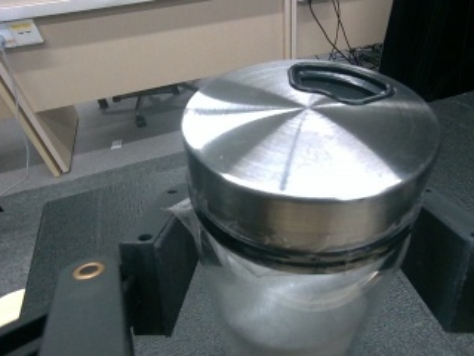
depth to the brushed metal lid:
63 mm.
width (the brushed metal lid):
46 mm.
